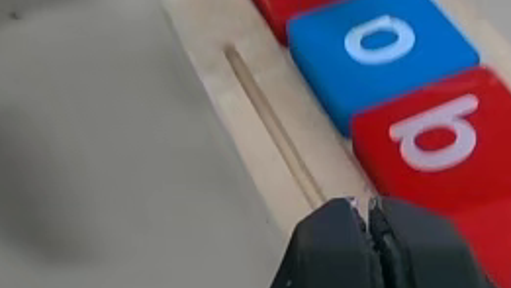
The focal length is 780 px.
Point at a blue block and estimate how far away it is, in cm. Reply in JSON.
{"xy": [378, 46], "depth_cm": 15.8}
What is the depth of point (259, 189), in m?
0.15
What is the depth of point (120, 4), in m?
0.19
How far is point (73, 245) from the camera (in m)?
0.15
